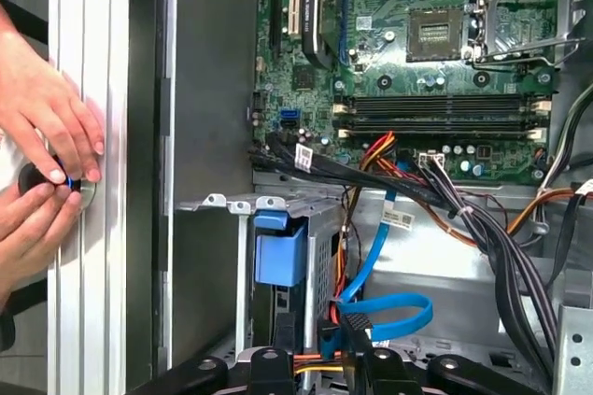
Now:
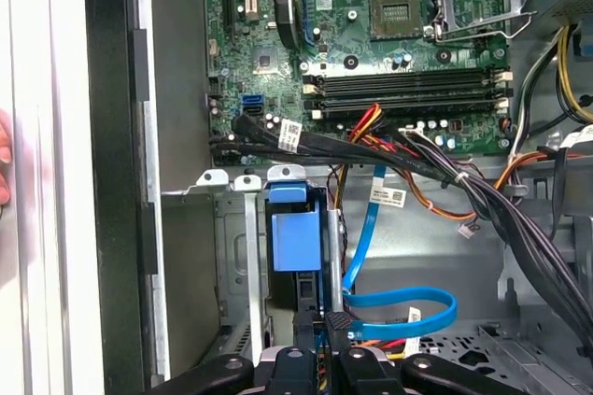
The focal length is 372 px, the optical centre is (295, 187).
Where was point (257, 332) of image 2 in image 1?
[241, 332]
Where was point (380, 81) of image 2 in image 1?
[410, 103]
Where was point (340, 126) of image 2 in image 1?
[365, 145]
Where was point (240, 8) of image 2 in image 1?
[284, 29]
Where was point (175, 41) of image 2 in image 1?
[213, 70]
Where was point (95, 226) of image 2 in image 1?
[126, 229]
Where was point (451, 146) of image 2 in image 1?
[477, 172]
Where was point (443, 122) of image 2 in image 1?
[469, 148]
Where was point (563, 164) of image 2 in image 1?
[574, 212]
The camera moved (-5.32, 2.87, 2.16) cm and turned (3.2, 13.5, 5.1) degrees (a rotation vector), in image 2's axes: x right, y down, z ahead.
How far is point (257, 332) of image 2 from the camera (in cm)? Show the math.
Same point in image 1: (241, 332)
Lens distortion: small
Without the rotation = (241, 332) rotated by (-3.2, -13.5, -5.1) degrees = (160, 375)
Disparity in x = 160 - 257 = -97 px
Pixels from centre = 160 - 295 = -135 px
Depth = (focal length * move right - pixels from centre * move ahead) / disparity = (372 * (-5.32) - (-135) * 2.16) / (-97) = (-1979.04 - (-291.6)) / (-97) = -1687.44 / (-97) = 17.4 cm
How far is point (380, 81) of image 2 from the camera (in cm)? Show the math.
Same point in image 1: (410, 103)
Lens distortion: small
Without the rotation = (410, 103) rotated by (-3.2, -13.5, -5.1) degrees = (312, 122)
Disparity in x = 312 - 380 = -68 px
Pixels from centre = 312 - 295 = 17 px
Depth = (focal length * move right - pixels from centre * move ahead) / disparity = (372 * (-5.32) - 17 * 2.16) / (-68) = (-1979.04 - 36.72) / (-68) = -2015.76 / (-68) = 29.6 cm
